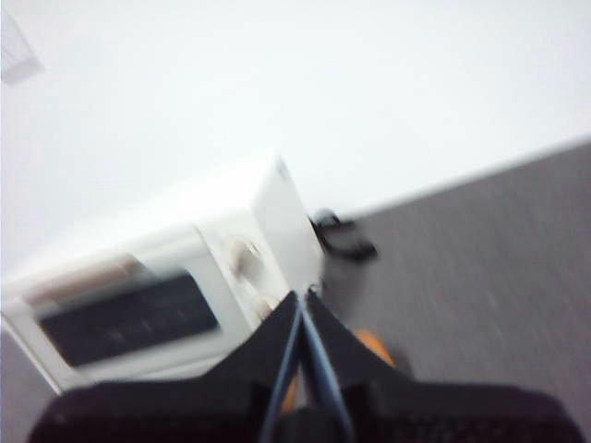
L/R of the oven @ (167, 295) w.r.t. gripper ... left
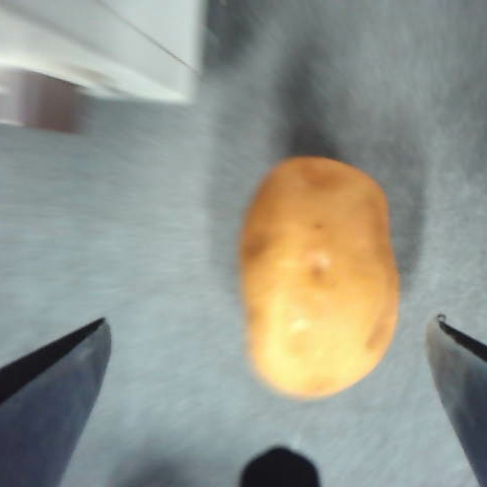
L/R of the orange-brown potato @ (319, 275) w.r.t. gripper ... right
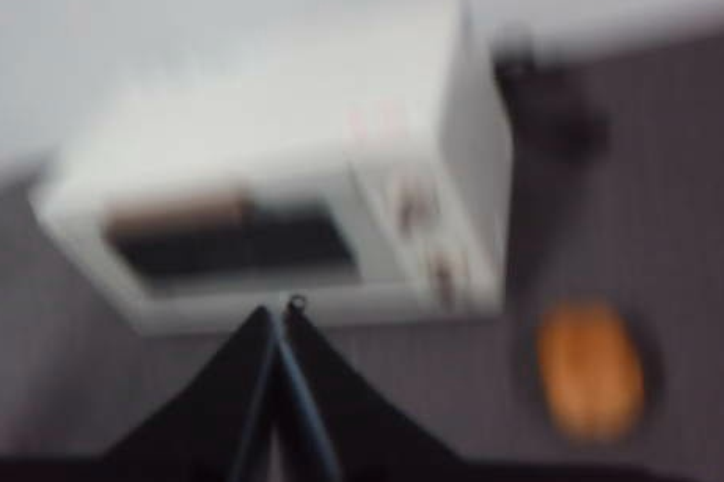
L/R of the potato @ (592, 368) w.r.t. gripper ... right
